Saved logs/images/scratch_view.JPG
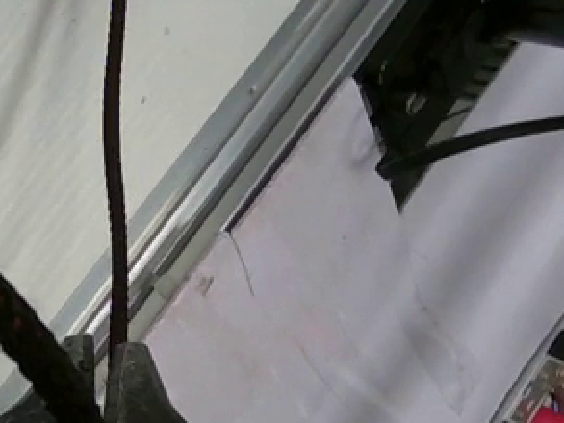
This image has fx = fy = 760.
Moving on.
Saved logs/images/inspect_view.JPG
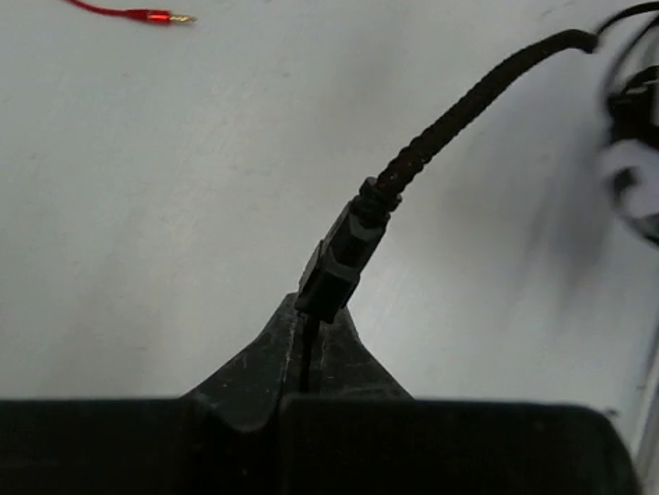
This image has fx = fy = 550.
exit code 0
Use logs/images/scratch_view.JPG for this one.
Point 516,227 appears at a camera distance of 586 mm.
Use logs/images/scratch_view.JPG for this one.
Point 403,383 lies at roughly 525 mm from the camera.
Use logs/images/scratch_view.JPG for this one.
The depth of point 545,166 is 582 mm.
